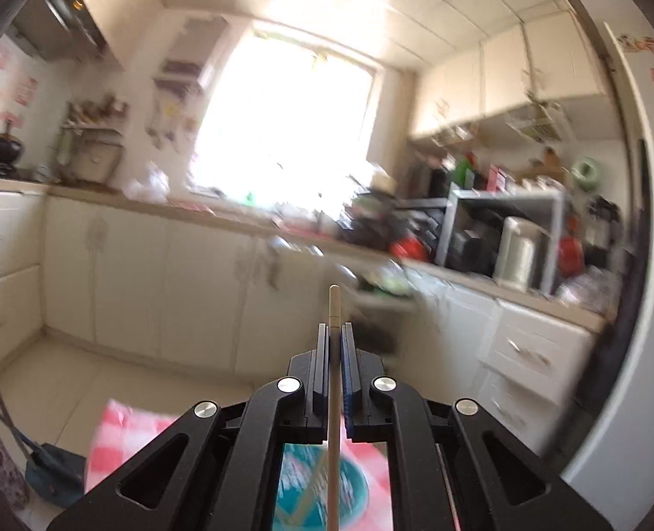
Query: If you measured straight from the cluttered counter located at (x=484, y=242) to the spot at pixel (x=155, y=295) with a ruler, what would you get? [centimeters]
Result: 153.9 cm
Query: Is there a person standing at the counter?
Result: No, nobody is there.
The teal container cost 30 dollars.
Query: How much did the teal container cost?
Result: The teal container cost 30 dollars.
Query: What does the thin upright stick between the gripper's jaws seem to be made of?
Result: It looks like wood.
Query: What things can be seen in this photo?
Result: A black gripper with a thin light-coloured stick between its jaws, a teal container, a pink and white checked cloth, white cabinets, a cluttered counter and a bright window.
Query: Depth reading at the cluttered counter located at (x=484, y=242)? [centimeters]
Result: 112.6 cm
